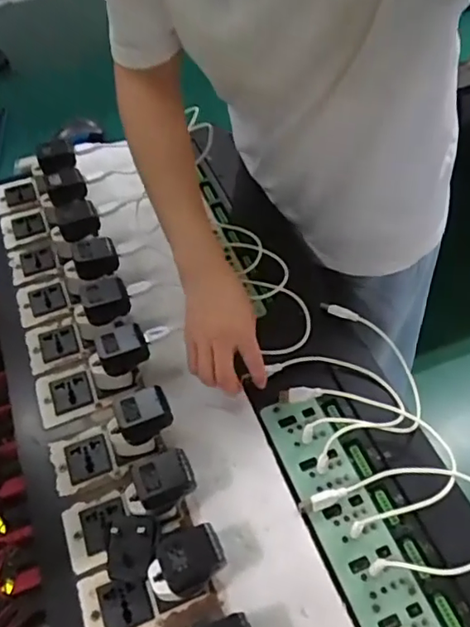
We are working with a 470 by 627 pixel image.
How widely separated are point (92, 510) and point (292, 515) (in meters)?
0.183

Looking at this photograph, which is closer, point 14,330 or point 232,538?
point 232,538

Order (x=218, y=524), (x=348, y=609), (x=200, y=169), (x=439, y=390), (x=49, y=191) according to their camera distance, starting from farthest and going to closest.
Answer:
(x=439, y=390) → (x=200, y=169) → (x=49, y=191) → (x=218, y=524) → (x=348, y=609)

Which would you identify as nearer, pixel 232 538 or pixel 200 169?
pixel 232 538

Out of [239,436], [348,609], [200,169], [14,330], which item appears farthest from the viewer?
[200,169]

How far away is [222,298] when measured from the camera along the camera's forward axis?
0.545m

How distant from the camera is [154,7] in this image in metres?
0.530

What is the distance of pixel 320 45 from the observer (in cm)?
46.6

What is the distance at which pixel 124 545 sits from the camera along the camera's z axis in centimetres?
47.1

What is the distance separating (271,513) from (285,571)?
2.05 inches

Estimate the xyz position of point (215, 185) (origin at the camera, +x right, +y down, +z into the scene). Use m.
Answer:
(-0.028, -0.182, 0.806)

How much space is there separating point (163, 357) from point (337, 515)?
0.234 m

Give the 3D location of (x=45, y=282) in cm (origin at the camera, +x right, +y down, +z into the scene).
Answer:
(-23.2, -3.8, 69.7)

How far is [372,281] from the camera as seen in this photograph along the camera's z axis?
729mm

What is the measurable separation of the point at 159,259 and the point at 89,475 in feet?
0.887

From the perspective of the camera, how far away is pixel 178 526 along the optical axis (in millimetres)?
506

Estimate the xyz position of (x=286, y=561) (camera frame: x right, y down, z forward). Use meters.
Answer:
(0.045, 0.214, 0.477)

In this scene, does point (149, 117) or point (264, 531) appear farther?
point (149, 117)

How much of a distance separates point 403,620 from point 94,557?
0.875ft

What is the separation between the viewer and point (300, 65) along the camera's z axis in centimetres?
50.4

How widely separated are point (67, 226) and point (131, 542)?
38.9 centimetres

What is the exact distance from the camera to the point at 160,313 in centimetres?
63.5

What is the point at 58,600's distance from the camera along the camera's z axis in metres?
0.483
